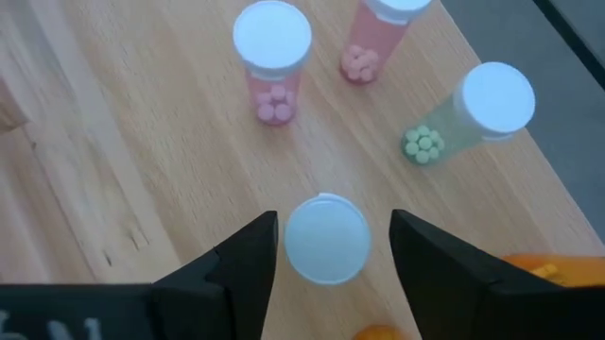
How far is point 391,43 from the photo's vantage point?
0.132 metres

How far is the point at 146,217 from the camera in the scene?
0.285 m

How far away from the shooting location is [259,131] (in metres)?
0.159

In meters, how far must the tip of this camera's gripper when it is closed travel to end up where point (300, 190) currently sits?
0.048

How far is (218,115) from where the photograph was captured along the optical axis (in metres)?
0.159

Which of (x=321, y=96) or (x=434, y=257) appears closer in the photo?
(x=434, y=257)

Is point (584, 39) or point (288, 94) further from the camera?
point (584, 39)

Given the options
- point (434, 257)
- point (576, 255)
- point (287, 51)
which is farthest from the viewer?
point (576, 255)

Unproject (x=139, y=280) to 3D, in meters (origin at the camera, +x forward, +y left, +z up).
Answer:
(0.274, 0.151, -0.099)

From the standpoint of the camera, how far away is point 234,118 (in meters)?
0.159

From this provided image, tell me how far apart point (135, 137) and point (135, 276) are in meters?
0.178

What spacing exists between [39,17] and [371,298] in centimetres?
41.6

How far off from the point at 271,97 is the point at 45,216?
10.99 inches

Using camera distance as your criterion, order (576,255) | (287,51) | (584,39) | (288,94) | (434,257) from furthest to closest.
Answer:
(584,39)
(576,255)
(288,94)
(287,51)
(434,257)

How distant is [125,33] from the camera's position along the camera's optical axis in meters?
0.163

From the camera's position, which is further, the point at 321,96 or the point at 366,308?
the point at 321,96

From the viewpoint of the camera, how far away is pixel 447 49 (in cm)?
17.7

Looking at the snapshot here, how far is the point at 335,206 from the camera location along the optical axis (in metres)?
0.095

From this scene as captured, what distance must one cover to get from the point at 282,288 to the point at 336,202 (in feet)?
0.230

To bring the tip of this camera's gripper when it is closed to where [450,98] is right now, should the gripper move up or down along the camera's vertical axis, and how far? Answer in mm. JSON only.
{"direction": "up", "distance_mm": 46}

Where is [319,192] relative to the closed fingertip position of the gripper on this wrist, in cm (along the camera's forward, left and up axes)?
(4.6, 0.5, 0.8)

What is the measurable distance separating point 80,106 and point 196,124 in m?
0.224

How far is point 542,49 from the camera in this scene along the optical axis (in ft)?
4.367

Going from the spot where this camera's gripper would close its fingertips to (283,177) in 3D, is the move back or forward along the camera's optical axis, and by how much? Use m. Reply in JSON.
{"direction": "forward", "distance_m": 0.046}

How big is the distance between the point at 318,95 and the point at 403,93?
1.87 inches

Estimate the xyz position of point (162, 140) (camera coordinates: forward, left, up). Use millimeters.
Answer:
(154, 73, 16)

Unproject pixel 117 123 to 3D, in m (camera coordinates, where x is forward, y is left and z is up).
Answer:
(0.154, 0.096, 0.024)
